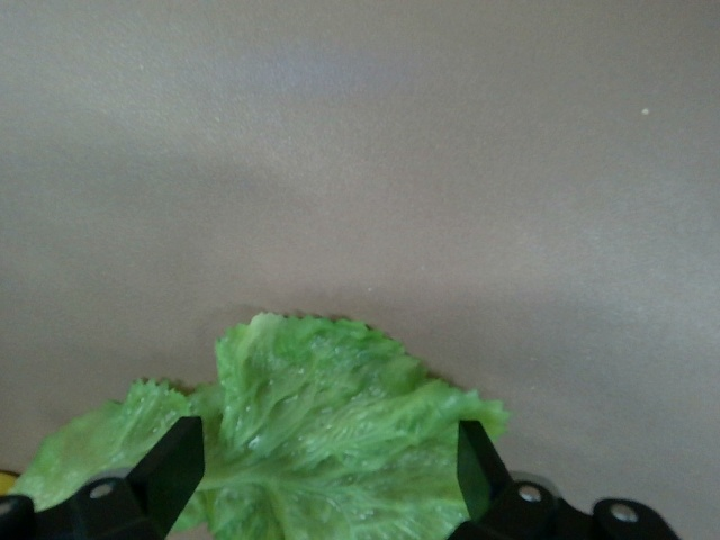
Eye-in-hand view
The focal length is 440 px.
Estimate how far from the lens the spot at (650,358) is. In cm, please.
roughly 16.0 cm

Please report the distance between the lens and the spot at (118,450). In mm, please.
roughly 144 mm

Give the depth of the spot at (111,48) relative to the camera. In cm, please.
roughly 15.0 cm

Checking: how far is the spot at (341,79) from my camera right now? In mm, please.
roughly 150 mm

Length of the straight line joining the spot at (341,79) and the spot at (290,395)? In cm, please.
roughly 11.0 cm

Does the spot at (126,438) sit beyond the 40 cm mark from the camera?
no

